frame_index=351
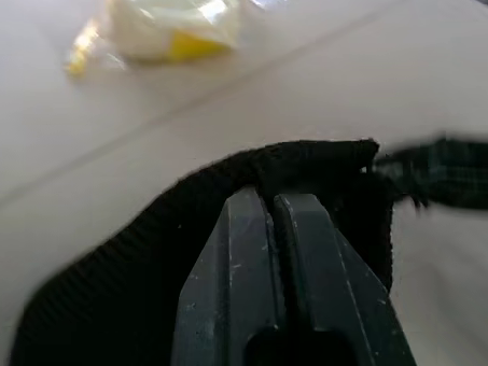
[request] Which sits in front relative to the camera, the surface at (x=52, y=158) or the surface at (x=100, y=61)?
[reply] surface at (x=52, y=158)
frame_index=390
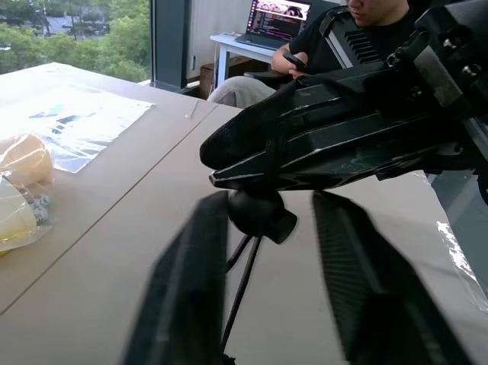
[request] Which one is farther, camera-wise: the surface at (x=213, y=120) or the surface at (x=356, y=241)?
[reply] surface at (x=213, y=120)
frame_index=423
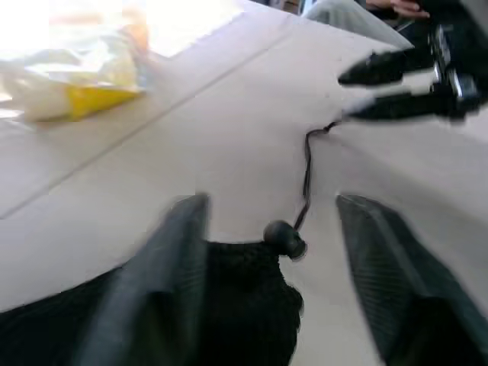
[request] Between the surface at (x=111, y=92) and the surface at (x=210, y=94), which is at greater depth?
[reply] surface at (x=210, y=94)
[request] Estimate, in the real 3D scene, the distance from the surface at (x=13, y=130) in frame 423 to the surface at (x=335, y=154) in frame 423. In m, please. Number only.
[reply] 0.250
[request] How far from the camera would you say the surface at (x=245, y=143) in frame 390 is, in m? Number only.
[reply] 0.091
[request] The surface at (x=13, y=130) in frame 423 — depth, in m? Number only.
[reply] 0.222
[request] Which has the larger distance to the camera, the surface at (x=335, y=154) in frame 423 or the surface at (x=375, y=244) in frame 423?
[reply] surface at (x=335, y=154) in frame 423
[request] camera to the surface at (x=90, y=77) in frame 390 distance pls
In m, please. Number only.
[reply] 0.570
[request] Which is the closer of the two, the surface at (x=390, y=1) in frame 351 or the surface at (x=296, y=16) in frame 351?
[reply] surface at (x=296, y=16) in frame 351
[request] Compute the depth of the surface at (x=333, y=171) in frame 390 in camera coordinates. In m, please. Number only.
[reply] 0.086
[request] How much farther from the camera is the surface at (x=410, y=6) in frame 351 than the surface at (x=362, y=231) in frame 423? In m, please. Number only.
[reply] 0.403
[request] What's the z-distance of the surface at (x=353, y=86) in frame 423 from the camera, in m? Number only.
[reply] 0.265
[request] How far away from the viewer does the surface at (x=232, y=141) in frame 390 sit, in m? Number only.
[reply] 0.092
